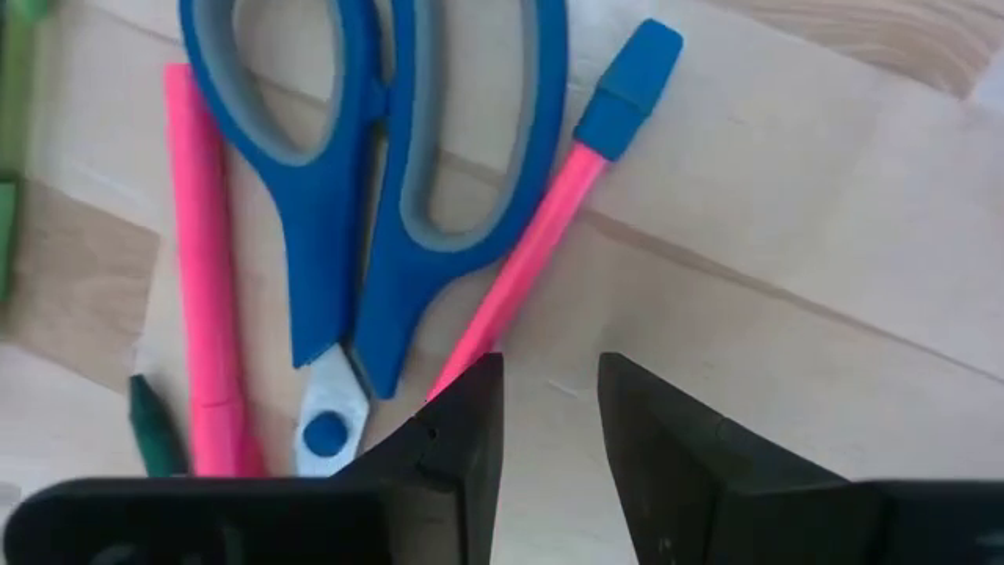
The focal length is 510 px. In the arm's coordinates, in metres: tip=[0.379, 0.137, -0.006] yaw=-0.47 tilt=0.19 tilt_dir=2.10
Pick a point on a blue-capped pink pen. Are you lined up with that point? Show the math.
Blue-capped pink pen: at (552, 223)
Going straight down, the gripper lands at: (554, 362)
Error right in the image: about -0.001 m
Error up in the image: about 0.032 m
Image right, in the arm's axes = (cos(yaw), sin(yaw)) = (cos(-0.47), sin(-0.47)) = (0.892, -0.453)
Image up, in the arm's axes = (-sin(yaw), cos(yaw)) = (0.453, 0.892)
Move = error right * image right + error up * image up = -0.001 * (0.892, -0.453) + 0.032 * (0.453, 0.892) = (0.014, 0.029) m
New position = tip + move = (0.379, 0.137) + (0.014, 0.029) = (0.393, 0.166) m
Length of the move = sqrt(0.014^2 + 0.029^2) = 0.032 m
Lined up (within 0.02 m)? 0.032 >= 0.02, so no
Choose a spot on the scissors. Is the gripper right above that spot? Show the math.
Scissors: at (322, 212)
Going straight down, the gripper lands at: (554, 362)
Error right in the image: about -0.049 m
Error up in the image: about 0.034 m
Image right, in the arm's axes = (cos(yaw), sin(yaw)) = (cos(-0.47), sin(-0.47)) = (0.892, -0.453)
Image up, in the arm's axes = (-sin(yaw), cos(yaw)) = (0.453, 0.892)
Move = error right * image right + error up * image up = -0.049 * (0.892, -0.453) + 0.034 * (0.453, 0.892) = (-0.028, 0.053) m
New position = tip + move = (0.379, 0.137) + (-0.028, 0.053) = (0.351, 0.190) m
Length of the move = sqrt((-0.028)^2 + 0.053^2) = 0.060 m
Lined up (within 0.02 m)? 0.060 >= 0.02, so no
